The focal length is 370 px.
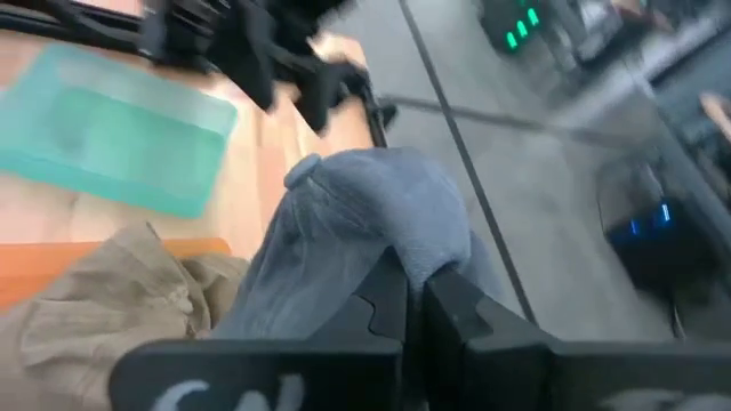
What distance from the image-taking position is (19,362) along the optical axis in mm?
297

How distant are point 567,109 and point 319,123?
3581 millimetres

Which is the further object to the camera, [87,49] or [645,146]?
[645,146]

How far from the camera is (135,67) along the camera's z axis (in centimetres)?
60.2

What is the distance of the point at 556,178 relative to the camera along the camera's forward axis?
262.7cm

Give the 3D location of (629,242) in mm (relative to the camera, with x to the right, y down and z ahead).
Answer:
(1703, 247, 2341)

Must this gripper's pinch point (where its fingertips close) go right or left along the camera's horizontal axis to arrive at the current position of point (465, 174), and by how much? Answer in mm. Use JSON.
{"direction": "right", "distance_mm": 602}

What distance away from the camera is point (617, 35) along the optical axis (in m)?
2.932

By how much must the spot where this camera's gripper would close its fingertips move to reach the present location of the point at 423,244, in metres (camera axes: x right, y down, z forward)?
(0.005, -0.008, -0.016)

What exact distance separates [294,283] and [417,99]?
2426 millimetres

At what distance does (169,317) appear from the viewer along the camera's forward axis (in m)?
0.337

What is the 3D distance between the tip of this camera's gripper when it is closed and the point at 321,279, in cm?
2.4

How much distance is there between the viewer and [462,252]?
0.097 m

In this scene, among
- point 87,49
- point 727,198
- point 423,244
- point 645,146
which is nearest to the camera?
point 423,244

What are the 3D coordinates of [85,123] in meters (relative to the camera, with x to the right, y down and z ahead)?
(-0.398, -0.115, 0.524)

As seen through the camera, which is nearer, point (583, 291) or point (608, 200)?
point (583, 291)

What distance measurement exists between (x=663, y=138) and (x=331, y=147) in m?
2.713

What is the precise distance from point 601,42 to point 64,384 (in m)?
3.771

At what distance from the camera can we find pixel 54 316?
32.1cm

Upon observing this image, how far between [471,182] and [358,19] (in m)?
1.400

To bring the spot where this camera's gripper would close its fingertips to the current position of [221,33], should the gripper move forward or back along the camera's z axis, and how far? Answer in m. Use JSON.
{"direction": "forward", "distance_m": 0.175}

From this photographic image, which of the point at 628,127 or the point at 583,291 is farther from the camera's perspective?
the point at 628,127

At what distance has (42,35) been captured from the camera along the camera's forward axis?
1.842 ft

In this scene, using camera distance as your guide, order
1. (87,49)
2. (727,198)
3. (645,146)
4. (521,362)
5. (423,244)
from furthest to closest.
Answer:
(645,146) > (727,198) > (87,49) > (423,244) > (521,362)

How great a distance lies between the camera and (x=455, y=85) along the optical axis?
2689 mm

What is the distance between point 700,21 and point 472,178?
8.607 feet

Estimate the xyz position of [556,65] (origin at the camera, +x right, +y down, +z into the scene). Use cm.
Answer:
(174.2, -124.6, 330.3)
